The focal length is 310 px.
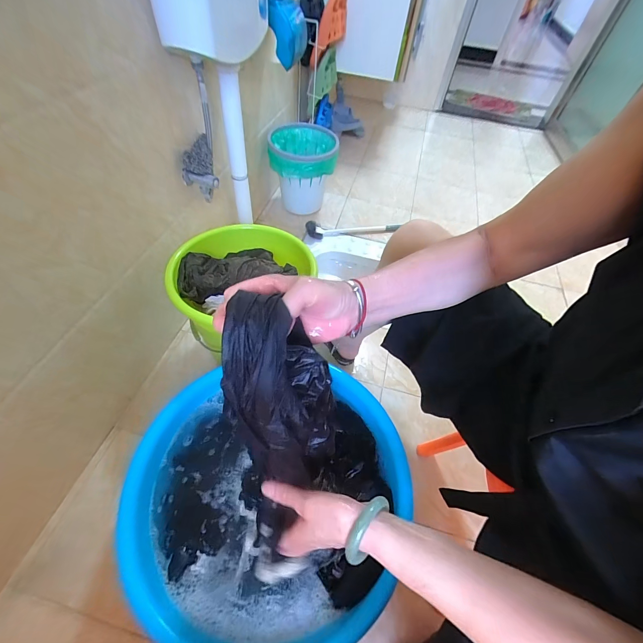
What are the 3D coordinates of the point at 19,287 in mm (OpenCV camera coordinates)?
(-450, -51, 459)

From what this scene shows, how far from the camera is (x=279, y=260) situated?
0.81 metres

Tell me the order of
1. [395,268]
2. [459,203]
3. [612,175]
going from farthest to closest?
[459,203], [395,268], [612,175]

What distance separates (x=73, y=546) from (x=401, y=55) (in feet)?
7.37

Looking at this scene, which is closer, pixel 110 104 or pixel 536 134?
pixel 110 104

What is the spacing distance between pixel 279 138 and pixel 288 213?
27.3 centimetres

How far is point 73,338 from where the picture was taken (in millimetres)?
568

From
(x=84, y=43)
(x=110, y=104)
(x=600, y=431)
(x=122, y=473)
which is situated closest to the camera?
(x=600, y=431)

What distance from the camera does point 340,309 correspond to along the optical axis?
0.955ft

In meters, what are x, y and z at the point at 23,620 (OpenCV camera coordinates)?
(-0.509, 0.511, 0.527)

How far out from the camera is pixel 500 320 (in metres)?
0.46

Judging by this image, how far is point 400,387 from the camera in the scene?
2.830 feet

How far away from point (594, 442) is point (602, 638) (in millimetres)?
146

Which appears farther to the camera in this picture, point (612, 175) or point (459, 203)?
point (459, 203)

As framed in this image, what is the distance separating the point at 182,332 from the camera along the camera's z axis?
918 mm

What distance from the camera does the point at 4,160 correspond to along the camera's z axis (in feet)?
1.34

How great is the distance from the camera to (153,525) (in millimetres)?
529

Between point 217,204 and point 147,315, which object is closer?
point 147,315

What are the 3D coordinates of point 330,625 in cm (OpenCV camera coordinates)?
(1.4, 46.0, 46.7)

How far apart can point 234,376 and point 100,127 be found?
541mm

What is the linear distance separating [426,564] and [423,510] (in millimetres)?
501

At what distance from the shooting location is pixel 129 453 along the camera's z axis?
2.382 feet

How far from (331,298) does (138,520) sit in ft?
1.78
